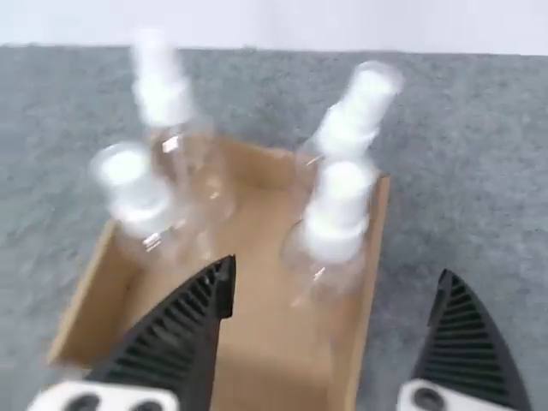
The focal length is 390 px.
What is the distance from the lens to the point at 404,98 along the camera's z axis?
0.432 metres

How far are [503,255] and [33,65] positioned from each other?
1.823ft

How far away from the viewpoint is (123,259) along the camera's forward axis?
0.309 meters

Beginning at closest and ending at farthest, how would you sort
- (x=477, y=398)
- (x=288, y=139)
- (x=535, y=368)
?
1. (x=477, y=398)
2. (x=535, y=368)
3. (x=288, y=139)

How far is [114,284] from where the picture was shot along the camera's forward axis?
300 millimetres

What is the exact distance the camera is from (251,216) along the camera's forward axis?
14.63 inches

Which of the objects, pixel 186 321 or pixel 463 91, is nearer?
pixel 186 321

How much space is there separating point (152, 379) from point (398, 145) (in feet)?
1.218

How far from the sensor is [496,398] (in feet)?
0.250

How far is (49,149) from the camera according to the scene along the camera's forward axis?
16.40 inches

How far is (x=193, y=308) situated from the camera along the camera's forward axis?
10.7 cm

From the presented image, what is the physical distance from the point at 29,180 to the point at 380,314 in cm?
37.1

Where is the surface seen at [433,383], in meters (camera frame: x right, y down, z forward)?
(0.032, 0.037, 0.081)

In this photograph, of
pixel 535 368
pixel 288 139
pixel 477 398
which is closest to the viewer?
pixel 477 398

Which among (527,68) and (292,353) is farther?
(527,68)

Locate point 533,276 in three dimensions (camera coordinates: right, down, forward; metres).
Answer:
(0.223, 0.062, 0.342)

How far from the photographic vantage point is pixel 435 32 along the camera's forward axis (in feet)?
1.491

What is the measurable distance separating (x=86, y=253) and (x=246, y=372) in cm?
18.3

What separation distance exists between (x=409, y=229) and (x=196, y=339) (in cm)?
30.6

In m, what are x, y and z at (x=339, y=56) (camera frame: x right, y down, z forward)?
(0.072, -0.185, 0.477)

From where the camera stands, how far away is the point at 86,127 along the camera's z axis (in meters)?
0.431

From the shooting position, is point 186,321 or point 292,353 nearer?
point 186,321

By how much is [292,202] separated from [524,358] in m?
0.234
